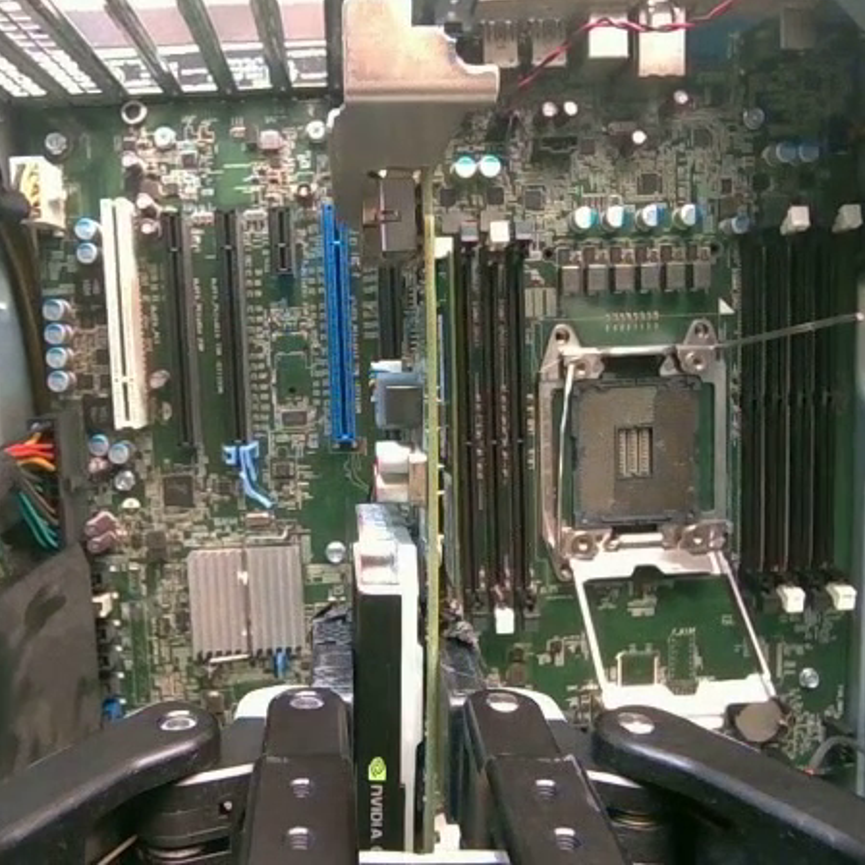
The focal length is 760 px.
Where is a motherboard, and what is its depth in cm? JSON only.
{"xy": [636, 226], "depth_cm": 29.7}
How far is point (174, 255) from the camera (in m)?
0.29
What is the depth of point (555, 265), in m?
0.30
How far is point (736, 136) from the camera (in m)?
0.30
